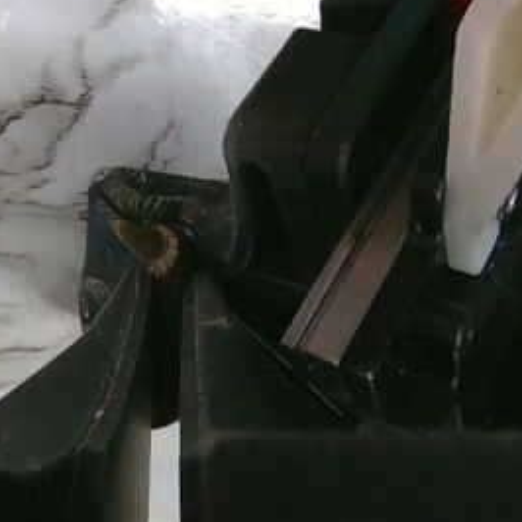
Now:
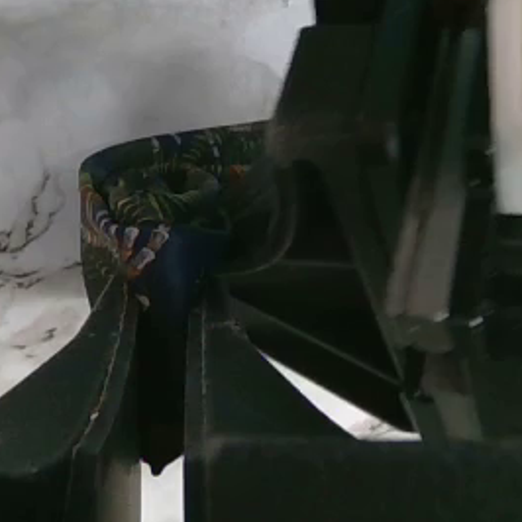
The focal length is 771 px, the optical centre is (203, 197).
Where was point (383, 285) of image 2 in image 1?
moved
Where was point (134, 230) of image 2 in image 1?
moved
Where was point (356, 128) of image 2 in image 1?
moved
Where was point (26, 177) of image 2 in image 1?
[152, 121]
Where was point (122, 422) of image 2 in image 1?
on the gripper
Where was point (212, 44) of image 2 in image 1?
hidden
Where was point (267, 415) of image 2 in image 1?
on the gripper
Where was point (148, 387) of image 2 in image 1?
on the gripper
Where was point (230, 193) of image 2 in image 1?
moved
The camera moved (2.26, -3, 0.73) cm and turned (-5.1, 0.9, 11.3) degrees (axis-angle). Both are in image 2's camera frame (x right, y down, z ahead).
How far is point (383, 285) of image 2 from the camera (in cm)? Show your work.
Match in image 1: it moved, so can't triangulate
Estimated depth ~ 11.4 cm
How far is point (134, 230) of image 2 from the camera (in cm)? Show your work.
Match in image 1: it moved, so can't triangulate
Estimated depth ~ 12.6 cm
